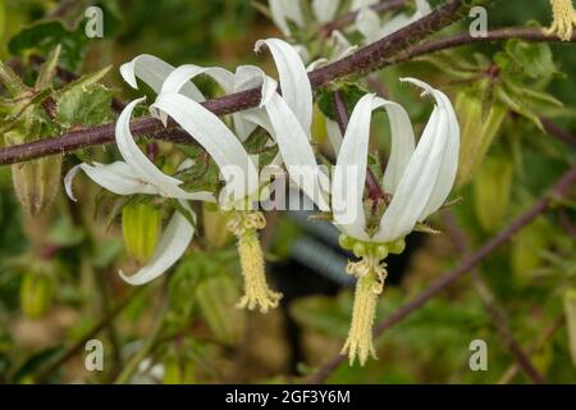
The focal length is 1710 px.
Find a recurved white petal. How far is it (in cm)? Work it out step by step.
Pixel: (353, 171)
Endpoints: (346, 232), (365, 95)
Span in pixels = sqrt((365 - 346)**2 + (232 - 95)**2) = 138 px
Actual span ~ 2.8 cm
Distance from the camera = focal length * actual span / span in pixels = 1710 * 2.8 / 138 = 34.7 cm
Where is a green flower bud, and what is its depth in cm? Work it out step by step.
Pixel: (476, 130)
Endpoints: (466, 182), (483, 83)
Span in pixels = sqrt((483 - 466)**2 + (182 - 83)**2) = 100 px
Actual span ~ 2.4 cm
Distance from the camera = focal length * actual span / span in pixels = 1710 * 2.4 / 100 = 41.0 cm
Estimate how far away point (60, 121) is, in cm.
36.1
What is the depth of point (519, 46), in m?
0.39
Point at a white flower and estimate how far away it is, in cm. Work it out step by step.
Pixel: (406, 204)
Endpoints: (344, 352), (421, 83)
Span in pixels = sqrt((421 - 344)**2 + (352 - 83)**2) = 280 px
Actual span ~ 5.8 cm
Distance from the camera = focal length * actual span / span in pixels = 1710 * 5.8 / 280 = 35.4 cm
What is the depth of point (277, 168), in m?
0.36
